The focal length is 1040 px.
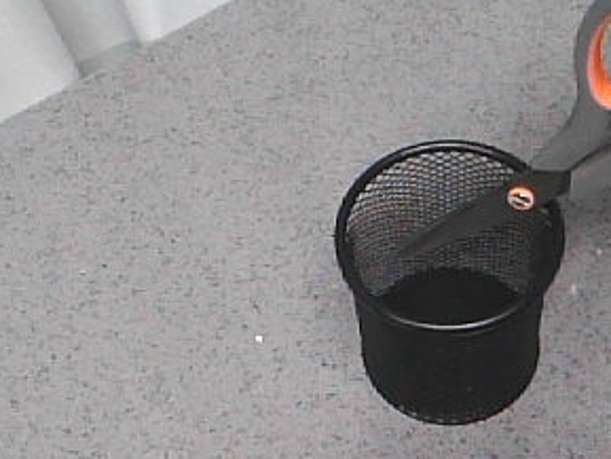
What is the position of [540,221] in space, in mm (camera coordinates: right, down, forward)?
(92, -3, 406)

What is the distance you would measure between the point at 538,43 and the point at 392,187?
0.193 metres

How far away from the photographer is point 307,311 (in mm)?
499

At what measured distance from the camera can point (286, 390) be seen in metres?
0.477

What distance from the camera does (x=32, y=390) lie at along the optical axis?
492mm

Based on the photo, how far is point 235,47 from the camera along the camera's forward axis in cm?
60.2

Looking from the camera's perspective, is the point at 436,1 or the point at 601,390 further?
the point at 436,1

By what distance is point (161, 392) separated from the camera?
1.588 feet

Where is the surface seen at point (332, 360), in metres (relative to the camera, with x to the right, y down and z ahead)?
(0.013, 0.061, 0.483)

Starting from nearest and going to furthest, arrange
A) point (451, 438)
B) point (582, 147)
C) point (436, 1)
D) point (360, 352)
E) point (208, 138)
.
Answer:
point (582, 147)
point (451, 438)
point (360, 352)
point (208, 138)
point (436, 1)

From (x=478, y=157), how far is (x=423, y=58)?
6.69 inches

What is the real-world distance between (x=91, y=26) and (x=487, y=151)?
0.921 feet

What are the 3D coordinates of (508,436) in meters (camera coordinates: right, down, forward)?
(0.089, 0.091, 0.452)

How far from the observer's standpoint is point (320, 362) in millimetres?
483

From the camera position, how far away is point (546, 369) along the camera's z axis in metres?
0.467

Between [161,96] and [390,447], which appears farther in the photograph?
[161,96]

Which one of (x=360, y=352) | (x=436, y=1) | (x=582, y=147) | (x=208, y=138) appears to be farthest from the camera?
(x=436, y=1)

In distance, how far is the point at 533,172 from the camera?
15.62 inches

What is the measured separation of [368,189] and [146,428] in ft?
0.506

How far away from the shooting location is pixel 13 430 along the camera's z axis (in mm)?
482

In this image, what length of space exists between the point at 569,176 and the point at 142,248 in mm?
236

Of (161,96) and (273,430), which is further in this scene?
(161,96)

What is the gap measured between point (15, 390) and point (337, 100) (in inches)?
8.86
